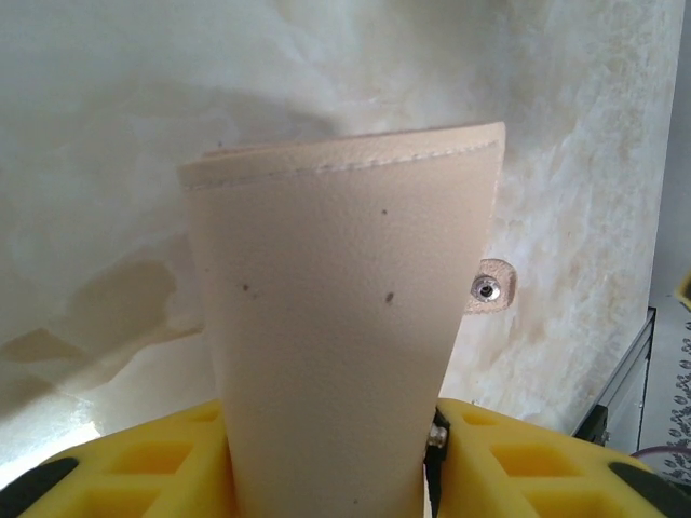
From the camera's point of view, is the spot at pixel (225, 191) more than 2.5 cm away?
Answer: Yes.
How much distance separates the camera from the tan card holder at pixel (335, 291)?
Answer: Roughly 5.6 cm.
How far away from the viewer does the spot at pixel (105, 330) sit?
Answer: Roughly 10.5 cm.
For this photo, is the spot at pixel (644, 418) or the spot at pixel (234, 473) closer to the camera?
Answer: The spot at pixel (234, 473).
